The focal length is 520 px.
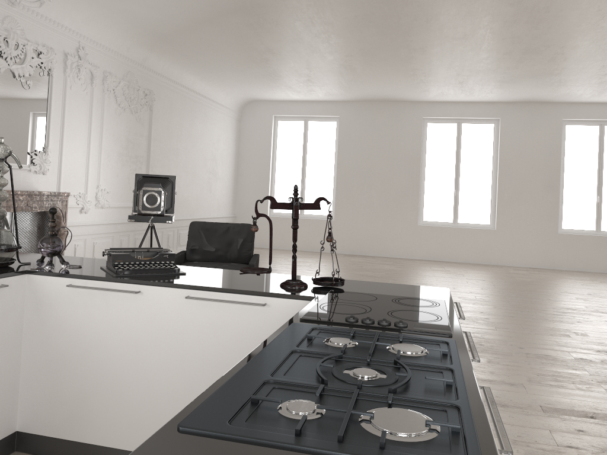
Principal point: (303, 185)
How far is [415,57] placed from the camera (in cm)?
896

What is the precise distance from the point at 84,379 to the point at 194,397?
22.2 inches

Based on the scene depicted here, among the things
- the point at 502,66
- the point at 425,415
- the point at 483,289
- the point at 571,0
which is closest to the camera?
the point at 425,415

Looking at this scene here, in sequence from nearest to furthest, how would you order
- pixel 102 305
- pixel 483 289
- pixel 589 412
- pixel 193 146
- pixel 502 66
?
pixel 102 305 < pixel 589 412 < pixel 483 289 < pixel 502 66 < pixel 193 146

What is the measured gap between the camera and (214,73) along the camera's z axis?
10.9m

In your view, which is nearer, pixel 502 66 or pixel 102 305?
pixel 102 305

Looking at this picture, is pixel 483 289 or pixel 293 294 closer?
pixel 293 294

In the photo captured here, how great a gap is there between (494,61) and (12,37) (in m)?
7.26

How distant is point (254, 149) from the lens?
13.7 metres

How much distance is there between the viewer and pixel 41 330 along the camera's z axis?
8.35 ft

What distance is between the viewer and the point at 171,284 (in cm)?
240

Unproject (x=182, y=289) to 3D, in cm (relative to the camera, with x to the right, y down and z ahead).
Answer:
(-55, 47, 239)

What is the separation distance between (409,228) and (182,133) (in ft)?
19.2

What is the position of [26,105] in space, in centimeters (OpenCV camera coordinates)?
(-341, -99, 646)

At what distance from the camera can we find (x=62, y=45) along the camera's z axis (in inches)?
277

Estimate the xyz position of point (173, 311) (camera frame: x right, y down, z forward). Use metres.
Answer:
(-0.59, 0.58, 2.39)

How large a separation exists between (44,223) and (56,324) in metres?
4.49

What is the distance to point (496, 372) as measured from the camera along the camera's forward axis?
4.18 meters

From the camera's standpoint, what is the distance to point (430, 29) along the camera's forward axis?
750cm

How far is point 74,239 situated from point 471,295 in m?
5.81

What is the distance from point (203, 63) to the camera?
10090 millimetres

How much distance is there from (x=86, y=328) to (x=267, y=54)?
24.2 ft

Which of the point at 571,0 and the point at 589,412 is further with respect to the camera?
the point at 571,0
